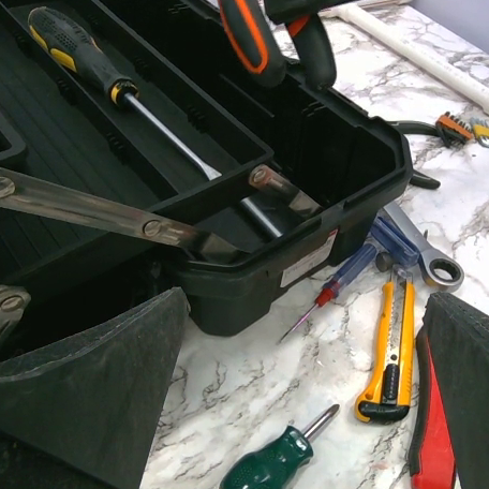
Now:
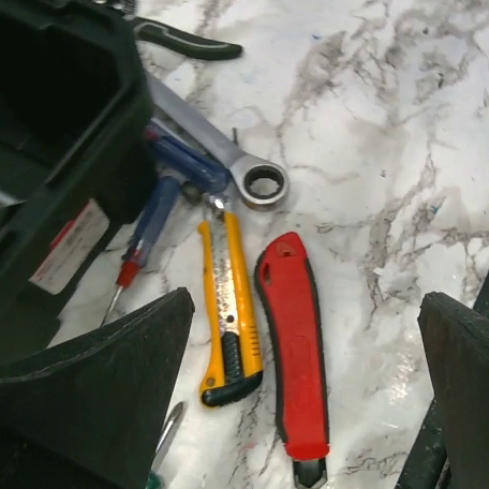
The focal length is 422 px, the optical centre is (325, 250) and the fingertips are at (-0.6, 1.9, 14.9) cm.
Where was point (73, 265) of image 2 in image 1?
[299, 272]
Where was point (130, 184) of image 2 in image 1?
[355, 235]
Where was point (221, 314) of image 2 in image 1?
[387, 351]
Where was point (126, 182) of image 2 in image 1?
[355, 232]
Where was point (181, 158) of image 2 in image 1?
[389, 233]
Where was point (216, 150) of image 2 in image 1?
[412, 239]
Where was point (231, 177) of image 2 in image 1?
[420, 259]
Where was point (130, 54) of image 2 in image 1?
[404, 154]
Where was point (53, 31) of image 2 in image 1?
[359, 129]
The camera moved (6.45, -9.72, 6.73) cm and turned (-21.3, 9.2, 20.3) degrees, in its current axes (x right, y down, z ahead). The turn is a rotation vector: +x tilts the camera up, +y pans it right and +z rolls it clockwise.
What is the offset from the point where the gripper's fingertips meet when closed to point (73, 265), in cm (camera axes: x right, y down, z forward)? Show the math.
Same point in image 1: (299, 272)
Lens distortion: small
Corrected for the turn = (299, 272) rotated by (21.3, -9.2, -20.3) degrees = (208, 133)
Shift in x = 208 - 73 = 135 px
Pixels from centre = 208 - 325 = -117 px
Depth = (focal length * move right - pixels from centre * move ahead) / shift = (422 * 6.45 - (-117) * 6.73) / 135 = (2721.9 - (-787.41)) / 135 = 3509.31 / 135 = 26.0 cm
Right of the camera ~ -15.7 cm
Down from the camera ~ 0.9 cm
Offset = (right, down, depth) - fingertips = (-15.7, 0.9, 26.0) - (-0.6, 1.9, 14.9) = (-15.1, -1.0, 11.1) cm
Between the fingers? no
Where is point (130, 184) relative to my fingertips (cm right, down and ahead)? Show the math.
Same point in image 1: (355, 235)
Lens distortion: small
Corrected for the turn = (355, 235) rotated by (21.3, -9.2, -20.3) degrees = (250, 73)
Shift in x = 250 - 130 = 120 px
Pixels from centre = 250 - 325 = -75 px
Depth = (focal length * move right - pixels from centre * move ahead) / shift = (422 * 6.45 - (-75) * 6.73) / 120 = (2721.9 - (-504.75)) / 120 = 3226.65 / 120 = 26.9 cm
Right of the camera = (x - centre x) * depth / focal length = (130 - 325) * 26.9 / 422 = -12.4 cm
Down from the camera = (y - centre y) * depth / focal length = (184 - 250) * 26.9 / 422 = -4.2 cm
Offset = (right, down, depth) - fingertips = (-12.4, -4.2, 26.9) - (-0.6, 1.9, 14.9) = (-11.8, -6.1, 12.0) cm
Between the fingers? no
